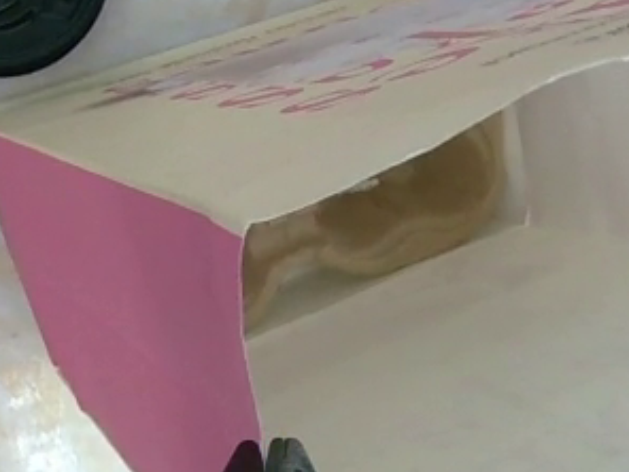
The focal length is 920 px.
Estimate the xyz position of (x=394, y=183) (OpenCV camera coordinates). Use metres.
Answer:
(0.036, -0.023, 0.432)

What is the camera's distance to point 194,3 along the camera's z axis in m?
0.42

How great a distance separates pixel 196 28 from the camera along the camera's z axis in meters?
0.42

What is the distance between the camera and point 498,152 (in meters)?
0.44

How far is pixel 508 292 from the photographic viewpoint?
387 mm

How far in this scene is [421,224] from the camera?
0.44 metres

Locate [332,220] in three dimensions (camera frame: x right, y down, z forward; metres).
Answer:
(0.007, -0.006, 0.423)

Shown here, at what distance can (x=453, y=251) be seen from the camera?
0.44 metres

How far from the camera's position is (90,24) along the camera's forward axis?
376mm

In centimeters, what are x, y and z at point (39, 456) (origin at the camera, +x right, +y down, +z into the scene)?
(-12.2, 9.7, 39.0)

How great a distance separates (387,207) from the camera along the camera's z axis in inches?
17.02

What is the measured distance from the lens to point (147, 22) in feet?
1.34
